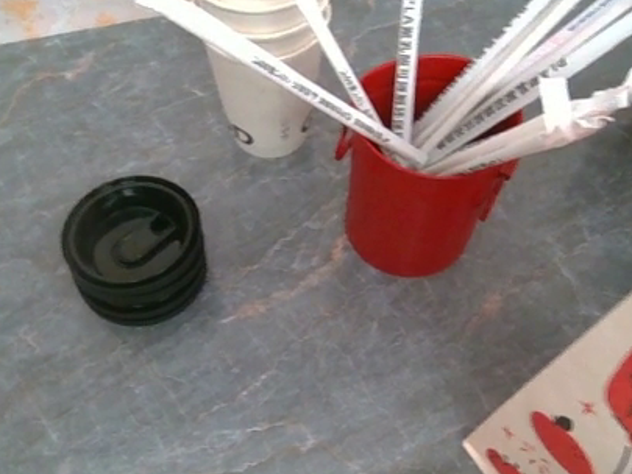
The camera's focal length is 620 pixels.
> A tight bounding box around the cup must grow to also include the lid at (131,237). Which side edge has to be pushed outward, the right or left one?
left
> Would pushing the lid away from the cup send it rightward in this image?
no
